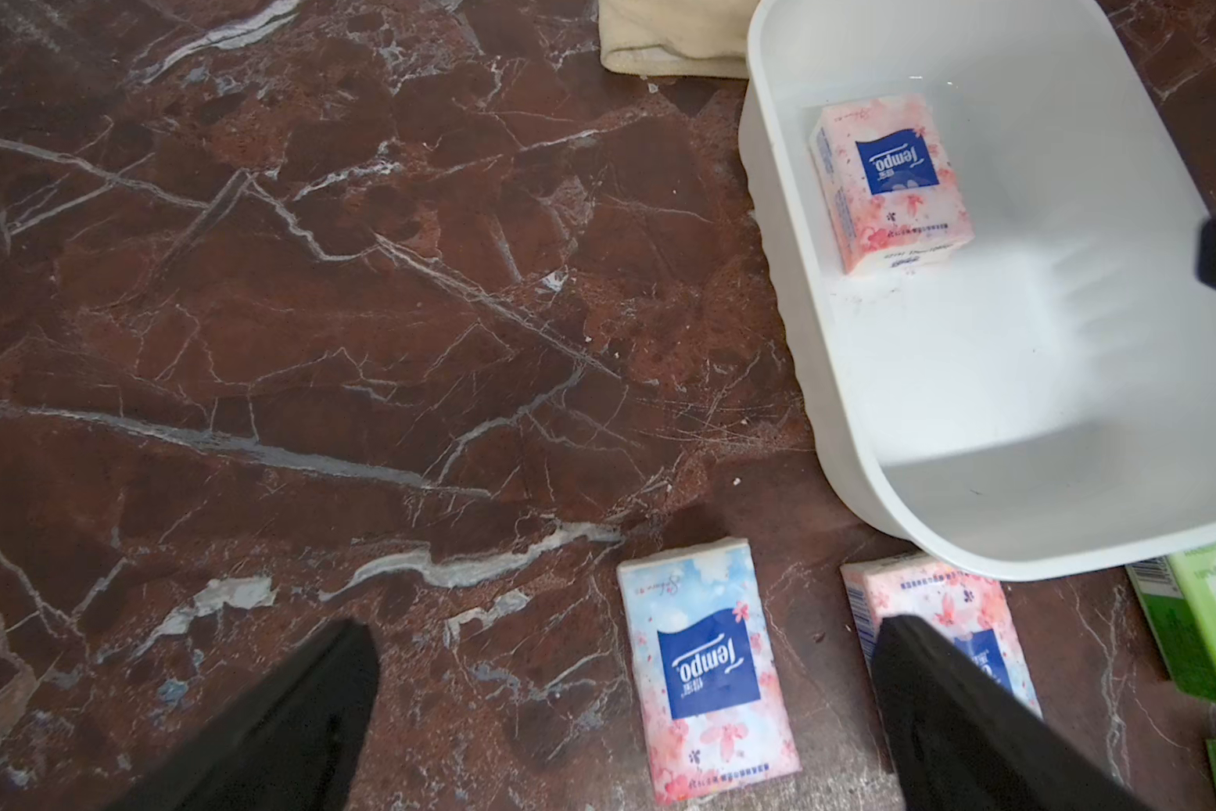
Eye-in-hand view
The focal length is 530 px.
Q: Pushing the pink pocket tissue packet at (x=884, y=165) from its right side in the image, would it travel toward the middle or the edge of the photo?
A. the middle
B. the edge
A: A
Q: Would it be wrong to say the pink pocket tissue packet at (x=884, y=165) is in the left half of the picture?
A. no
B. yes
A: B
